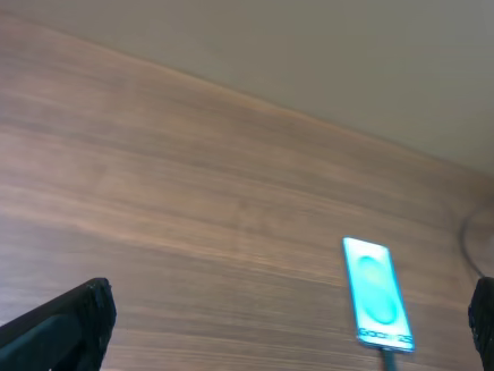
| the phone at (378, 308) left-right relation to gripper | right |
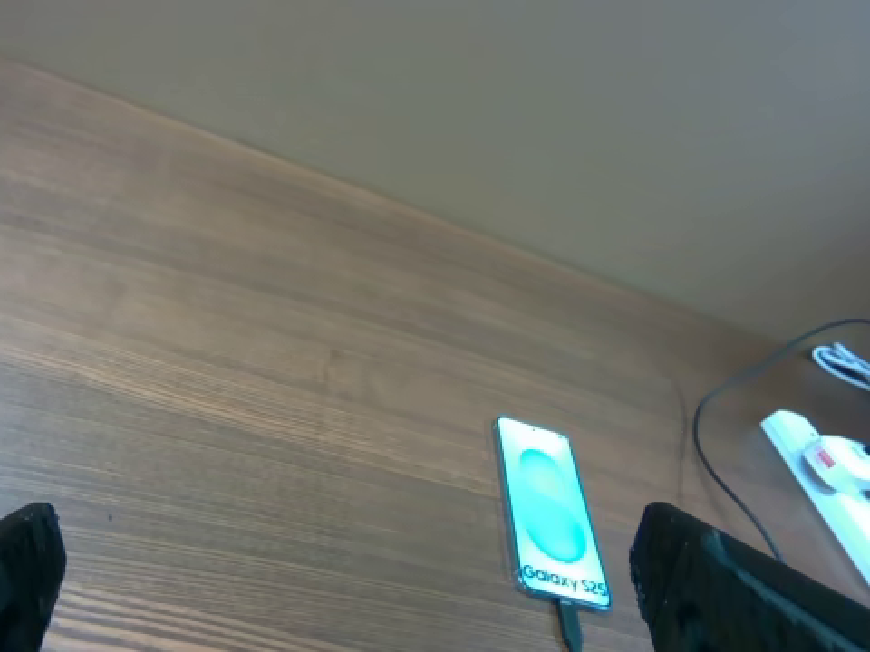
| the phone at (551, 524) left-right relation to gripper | right |
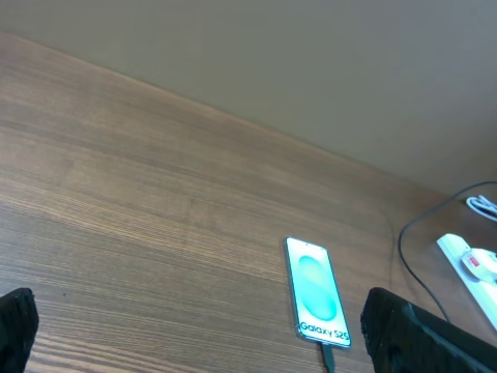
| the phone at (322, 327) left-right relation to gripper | right |
